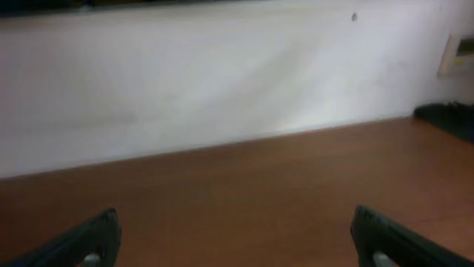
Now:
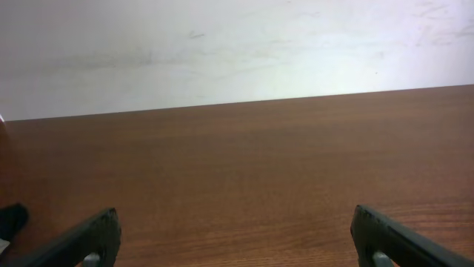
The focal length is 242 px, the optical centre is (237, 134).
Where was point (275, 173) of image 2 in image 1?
[244, 212]
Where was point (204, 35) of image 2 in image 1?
[181, 95]
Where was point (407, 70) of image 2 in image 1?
[346, 110]
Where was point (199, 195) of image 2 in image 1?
[188, 236]
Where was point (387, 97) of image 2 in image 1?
[332, 132]
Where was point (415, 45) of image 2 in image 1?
[349, 91]
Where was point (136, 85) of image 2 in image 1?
[124, 138]
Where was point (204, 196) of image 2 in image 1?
[192, 236]
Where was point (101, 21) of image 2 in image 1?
[92, 90]
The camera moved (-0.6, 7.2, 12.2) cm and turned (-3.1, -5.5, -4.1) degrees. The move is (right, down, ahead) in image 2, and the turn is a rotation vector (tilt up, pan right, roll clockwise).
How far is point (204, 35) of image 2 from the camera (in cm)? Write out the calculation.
Match in image 1: (181, 95)
Lens distortion: small
Corrected for the turn = (181, 95) rotated by (3.1, 5.5, 4.1) degrees = (208, 79)
Shift in y = 79 - 35 = 44 px
Pixels from centre = 79 - 134 = -55 px
Depth = (focal length * move down - pixels from centre * move ahead) / shift = (242 * 7.2 - (-55) * 12.2) / 44 = (1742.4 - (-671)) / 44 = 2413.4 / 44 = 54.9 cm
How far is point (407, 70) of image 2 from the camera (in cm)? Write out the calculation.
Match in image 1: (346, 110)
Lens distortion: small
Corrected for the turn = (346, 110) rotated by (3.1, 5.5, 4.1) degrees = (378, 104)
Shift in y = 104 - 70 = 34 px
Pixels from centre = 104 - 134 = -30 px
Depth = (focal length * move down - pixels from centre * move ahead) / shift = (242 * 7.2 - (-30) * 12.2) / 34 = (1742.4 - (-366)) / 34 = 2108.4 / 34 = 62.0 cm
